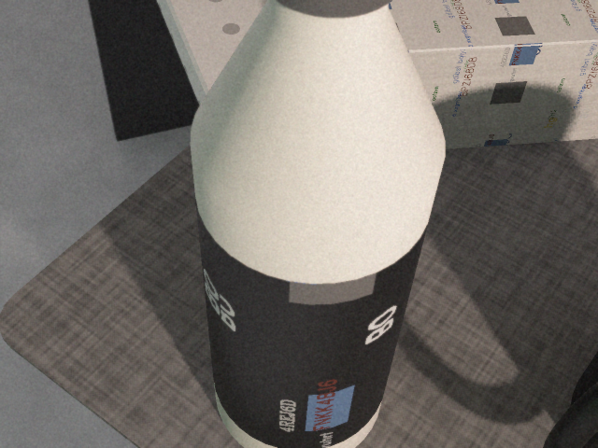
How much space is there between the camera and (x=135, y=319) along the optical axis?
33.1 centimetres

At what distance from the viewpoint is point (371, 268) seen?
201 millimetres

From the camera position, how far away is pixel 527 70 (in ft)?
1.192

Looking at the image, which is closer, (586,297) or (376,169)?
(376,169)

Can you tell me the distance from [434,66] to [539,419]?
0.156 metres

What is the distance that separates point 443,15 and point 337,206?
209 millimetres

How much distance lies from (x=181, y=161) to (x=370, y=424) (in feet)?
0.532

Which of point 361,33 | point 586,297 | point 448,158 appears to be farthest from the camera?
point 448,158

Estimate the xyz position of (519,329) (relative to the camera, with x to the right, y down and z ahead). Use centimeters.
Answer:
(9.2, 4.4, 33.5)

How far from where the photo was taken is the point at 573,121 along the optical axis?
0.394 meters

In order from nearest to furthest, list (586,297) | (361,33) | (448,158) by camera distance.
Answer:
(361,33), (586,297), (448,158)

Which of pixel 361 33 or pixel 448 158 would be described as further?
pixel 448 158

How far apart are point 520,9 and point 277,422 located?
222 millimetres

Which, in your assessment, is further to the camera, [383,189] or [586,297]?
[586,297]

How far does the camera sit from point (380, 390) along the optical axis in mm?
278

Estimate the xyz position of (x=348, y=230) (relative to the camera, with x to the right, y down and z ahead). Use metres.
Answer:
(0.011, 0.001, 0.186)

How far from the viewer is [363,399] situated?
0.267 meters

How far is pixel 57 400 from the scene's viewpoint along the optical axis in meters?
0.960

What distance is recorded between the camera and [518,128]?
15.47 inches

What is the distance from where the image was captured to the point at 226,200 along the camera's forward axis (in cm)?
19.0

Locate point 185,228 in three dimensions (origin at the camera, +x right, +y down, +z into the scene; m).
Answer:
(-0.051, 0.002, 0.362)

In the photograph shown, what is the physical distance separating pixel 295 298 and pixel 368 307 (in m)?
0.022
